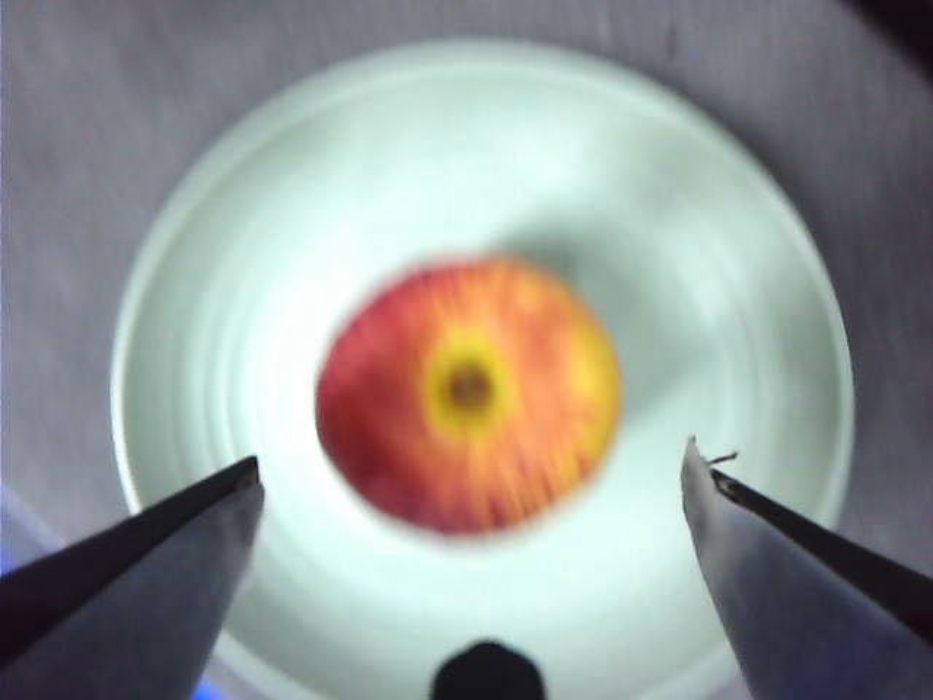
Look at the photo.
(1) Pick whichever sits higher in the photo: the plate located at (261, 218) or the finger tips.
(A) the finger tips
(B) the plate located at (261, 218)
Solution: B
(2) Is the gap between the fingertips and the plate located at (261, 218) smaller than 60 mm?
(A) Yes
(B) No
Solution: B
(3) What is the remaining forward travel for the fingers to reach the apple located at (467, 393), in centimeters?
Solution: 0.8 cm.
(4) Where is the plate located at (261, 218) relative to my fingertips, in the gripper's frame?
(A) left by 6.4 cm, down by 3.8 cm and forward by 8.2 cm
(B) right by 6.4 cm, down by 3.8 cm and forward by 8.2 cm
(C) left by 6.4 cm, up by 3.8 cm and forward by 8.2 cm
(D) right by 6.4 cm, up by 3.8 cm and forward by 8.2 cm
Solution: C
